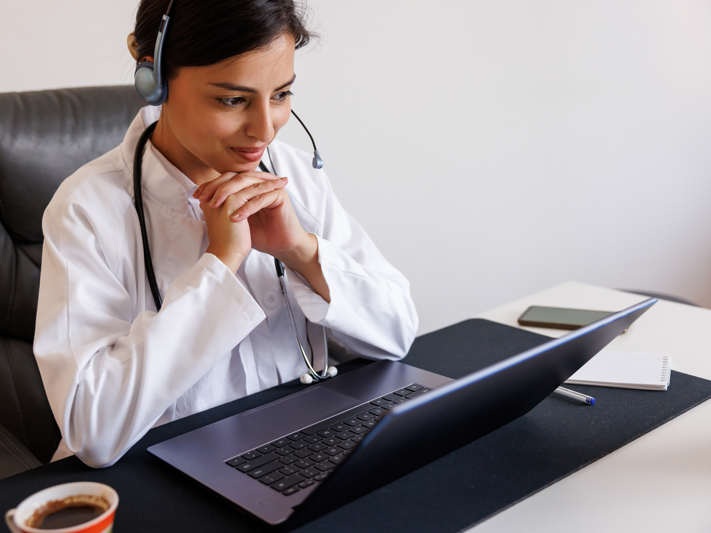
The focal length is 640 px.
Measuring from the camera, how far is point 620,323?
0.78 meters

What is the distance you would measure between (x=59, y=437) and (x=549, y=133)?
6.43ft

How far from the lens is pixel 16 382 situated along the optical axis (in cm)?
116

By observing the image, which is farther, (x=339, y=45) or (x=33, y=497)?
(x=339, y=45)

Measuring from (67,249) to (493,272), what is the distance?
1.79m

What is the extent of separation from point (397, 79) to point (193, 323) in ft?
4.54

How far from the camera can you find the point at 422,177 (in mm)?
2171

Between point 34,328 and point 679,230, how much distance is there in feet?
8.95

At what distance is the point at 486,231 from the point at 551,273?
0.43 metres

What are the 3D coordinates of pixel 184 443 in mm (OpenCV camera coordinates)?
(-213, 221, 794)

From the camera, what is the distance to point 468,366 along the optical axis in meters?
1.03

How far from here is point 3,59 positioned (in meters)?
1.48

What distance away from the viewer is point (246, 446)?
2.55ft

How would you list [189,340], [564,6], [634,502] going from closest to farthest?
[634,502], [189,340], [564,6]

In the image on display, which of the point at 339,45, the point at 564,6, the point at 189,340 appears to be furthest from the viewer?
the point at 564,6

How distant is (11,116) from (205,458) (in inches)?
31.5

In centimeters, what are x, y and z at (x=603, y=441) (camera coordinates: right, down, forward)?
(30, 21, 78)

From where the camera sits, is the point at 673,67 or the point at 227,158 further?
the point at 673,67

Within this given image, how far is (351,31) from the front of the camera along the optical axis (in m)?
1.90

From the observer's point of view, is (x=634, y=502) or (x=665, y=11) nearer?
(x=634, y=502)

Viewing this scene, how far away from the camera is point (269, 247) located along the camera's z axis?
103cm

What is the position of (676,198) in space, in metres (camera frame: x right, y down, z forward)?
(1.43, -0.30, 2.90)

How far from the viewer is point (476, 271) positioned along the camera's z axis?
2.40 metres
